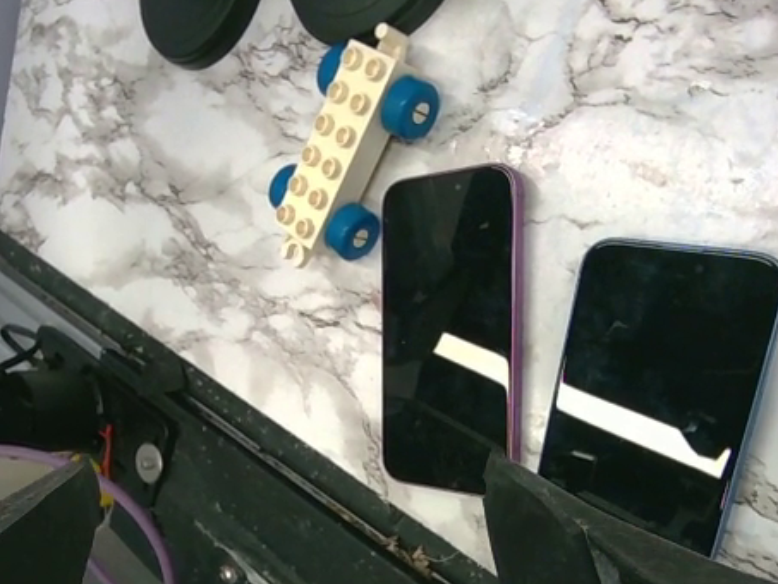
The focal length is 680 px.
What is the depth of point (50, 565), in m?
0.12
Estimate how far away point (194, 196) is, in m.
0.44
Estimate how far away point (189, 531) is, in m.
0.46
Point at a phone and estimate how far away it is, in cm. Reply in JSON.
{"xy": [674, 327], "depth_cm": 24.6}
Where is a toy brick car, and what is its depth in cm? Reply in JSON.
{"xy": [375, 100], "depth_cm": 30.8}
